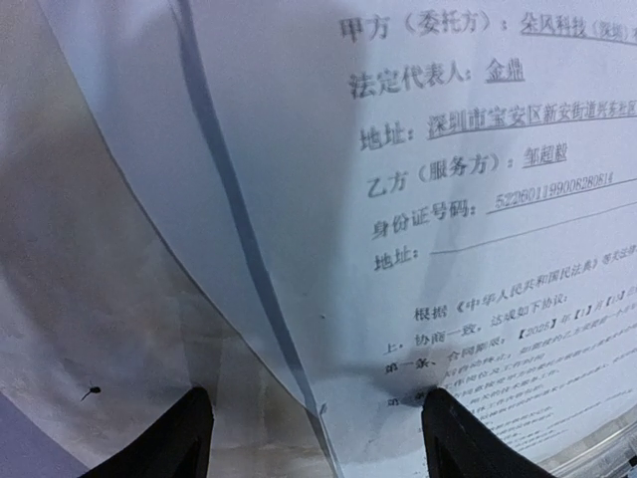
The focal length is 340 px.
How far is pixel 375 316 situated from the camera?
0.076m

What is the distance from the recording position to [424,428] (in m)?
0.091

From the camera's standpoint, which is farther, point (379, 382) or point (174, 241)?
point (379, 382)

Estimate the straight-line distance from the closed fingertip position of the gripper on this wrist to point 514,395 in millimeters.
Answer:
74

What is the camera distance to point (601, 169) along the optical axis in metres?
0.061

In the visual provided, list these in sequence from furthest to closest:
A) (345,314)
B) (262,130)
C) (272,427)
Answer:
(272,427) → (345,314) → (262,130)

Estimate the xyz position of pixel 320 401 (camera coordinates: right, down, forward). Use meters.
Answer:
(0.002, 0.051, 0.094)

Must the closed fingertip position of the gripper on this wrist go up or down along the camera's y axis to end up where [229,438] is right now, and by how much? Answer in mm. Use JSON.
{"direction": "down", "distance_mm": 24}

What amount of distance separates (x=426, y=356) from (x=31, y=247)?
0.108 m

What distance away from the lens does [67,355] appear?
3.27 inches

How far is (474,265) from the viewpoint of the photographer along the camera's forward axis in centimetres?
7.1

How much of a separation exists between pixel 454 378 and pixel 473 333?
2.1cm

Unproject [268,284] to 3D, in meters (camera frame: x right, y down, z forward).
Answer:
(-0.010, 0.011, 0.071)

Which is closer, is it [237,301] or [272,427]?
[237,301]

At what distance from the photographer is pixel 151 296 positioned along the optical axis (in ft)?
0.240

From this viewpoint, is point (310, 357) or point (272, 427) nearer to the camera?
point (310, 357)

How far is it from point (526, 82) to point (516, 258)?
0.132 ft

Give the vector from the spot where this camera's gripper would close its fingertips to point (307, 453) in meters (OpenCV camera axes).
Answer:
(-0.004, 0.035, 0.023)

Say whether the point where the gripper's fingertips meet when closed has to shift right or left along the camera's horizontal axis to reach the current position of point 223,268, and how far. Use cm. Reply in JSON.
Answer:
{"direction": "left", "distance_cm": 2.0}

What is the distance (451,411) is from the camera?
7.6cm

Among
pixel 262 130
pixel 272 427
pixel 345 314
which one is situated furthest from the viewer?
pixel 272 427

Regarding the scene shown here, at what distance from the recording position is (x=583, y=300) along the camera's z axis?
80 millimetres

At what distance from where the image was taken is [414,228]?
6.5 centimetres

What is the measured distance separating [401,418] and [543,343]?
0.054m

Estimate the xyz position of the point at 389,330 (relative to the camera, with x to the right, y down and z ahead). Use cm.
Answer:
(1.8, 2.3, 7.9)

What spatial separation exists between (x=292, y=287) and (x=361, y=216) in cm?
2.2
